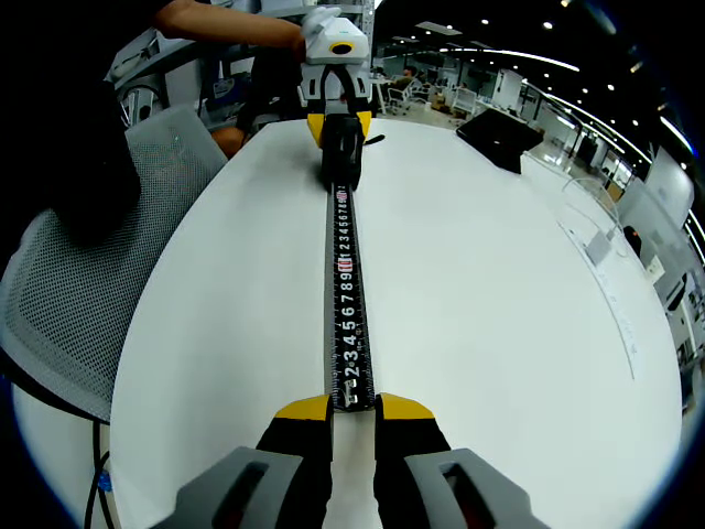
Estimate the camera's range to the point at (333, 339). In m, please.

Depth: 0.144 m.

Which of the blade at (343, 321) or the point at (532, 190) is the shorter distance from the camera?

Pretty sure it's the blade at (343, 321).

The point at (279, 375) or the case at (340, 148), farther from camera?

Looks like the case at (340, 148).

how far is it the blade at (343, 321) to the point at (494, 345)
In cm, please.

Approximately 12.0 cm.

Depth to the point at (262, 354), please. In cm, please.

It's 14.3 cm away.

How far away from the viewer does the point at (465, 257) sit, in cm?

Approximately 21.1 cm.

